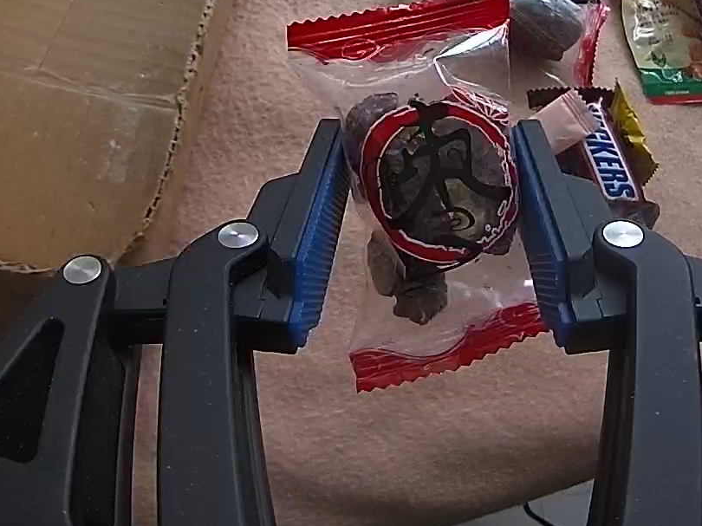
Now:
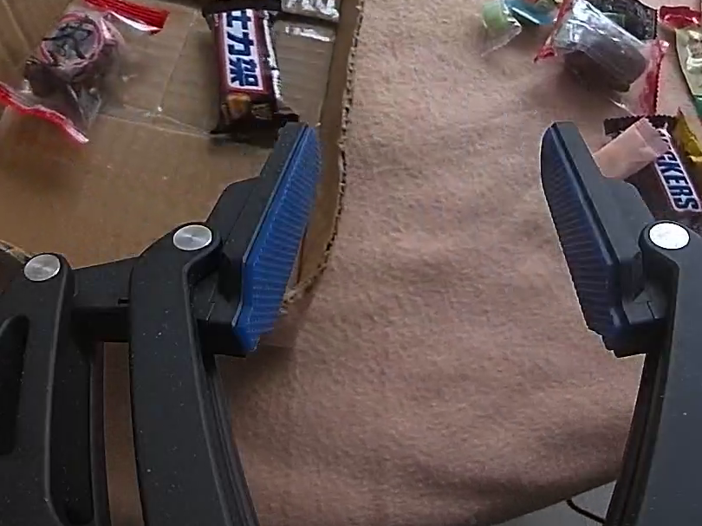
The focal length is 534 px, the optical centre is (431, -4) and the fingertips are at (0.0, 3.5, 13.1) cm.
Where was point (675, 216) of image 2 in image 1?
[609, 205]
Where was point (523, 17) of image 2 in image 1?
out of view
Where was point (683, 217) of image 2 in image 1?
[617, 207]
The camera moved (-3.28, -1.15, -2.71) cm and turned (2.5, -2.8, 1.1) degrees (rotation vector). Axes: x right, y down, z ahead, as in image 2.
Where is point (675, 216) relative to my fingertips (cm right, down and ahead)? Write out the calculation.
Same point in image 1: (609, 205)
Lens distortion: too large to triangulate
Estimated depth ≈ 21.9 cm
Right of the camera ≈ 11.6 cm
Down from the camera ≈ 10.5 cm
Offset = (right, down, depth) - fingertips = (11.6, 10.5, 21.9) - (0.0, 3.5, 13.1) = (11.6, 7.0, 8.8) cm
Between the fingers? no
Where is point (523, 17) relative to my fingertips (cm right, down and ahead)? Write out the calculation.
Same point in image 1: out of view, so can't triangulate
Estimated depth ≈ 30.5 cm
Right of the camera = (x - centre x) * depth / focal length = (523 - 431) * 30.5 / 534 = 5.3 cm
Down from the camera = (y - centre y) * depth / focal length = (17 - (-4)) * 30.5 / 534 = 1.2 cm
Offset = (right, down, depth) - fingertips = (5.3, 1.2, 30.5) - (0.0, 3.5, 13.1) = (5.3, -2.3, 17.4) cm
Between the fingers? no
